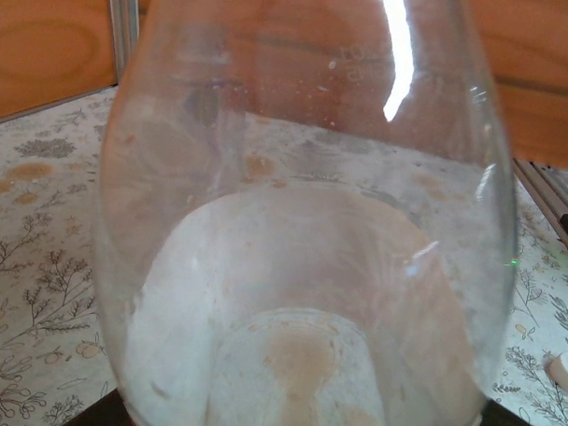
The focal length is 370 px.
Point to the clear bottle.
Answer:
[306,225]

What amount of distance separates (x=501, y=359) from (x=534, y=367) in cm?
2.3

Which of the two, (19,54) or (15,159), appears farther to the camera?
(19,54)

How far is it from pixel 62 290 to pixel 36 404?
0.281 ft

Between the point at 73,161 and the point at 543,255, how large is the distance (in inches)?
20.86

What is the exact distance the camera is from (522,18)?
0.541 metres

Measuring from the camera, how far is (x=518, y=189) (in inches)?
20.72

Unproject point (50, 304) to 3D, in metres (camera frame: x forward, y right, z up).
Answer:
(0.244, -0.157, -0.061)

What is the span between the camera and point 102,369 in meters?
0.211

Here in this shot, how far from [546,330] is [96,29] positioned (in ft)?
2.554

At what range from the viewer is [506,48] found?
1.847 feet

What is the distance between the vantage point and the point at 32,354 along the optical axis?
0.697 feet

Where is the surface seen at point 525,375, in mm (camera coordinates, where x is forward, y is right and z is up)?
(250, 169, -114)

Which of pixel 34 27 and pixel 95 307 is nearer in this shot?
pixel 95 307

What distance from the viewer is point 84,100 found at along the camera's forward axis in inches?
23.00

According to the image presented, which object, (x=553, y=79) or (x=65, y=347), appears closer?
(x=65, y=347)

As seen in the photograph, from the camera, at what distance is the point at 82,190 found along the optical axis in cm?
36.6

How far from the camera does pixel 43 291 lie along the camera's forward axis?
0.828 feet
